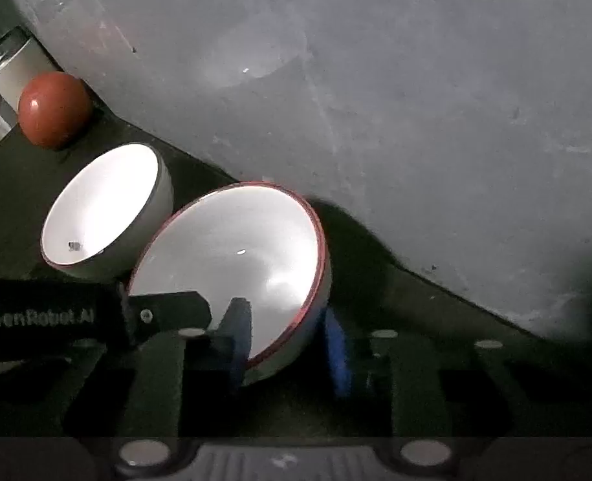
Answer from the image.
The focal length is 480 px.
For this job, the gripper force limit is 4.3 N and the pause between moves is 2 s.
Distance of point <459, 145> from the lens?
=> Around 111 mm.
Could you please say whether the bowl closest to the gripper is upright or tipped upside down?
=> It is upright, with its open side facing up.
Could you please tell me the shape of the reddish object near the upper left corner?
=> It is round, like a ball.
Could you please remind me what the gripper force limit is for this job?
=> 4.3 N
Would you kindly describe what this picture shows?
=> A dark robotic gripper is in front of two white bowls with reddish rims on a dark surface, with a red-brown round object behind them and a grey wall alongside.
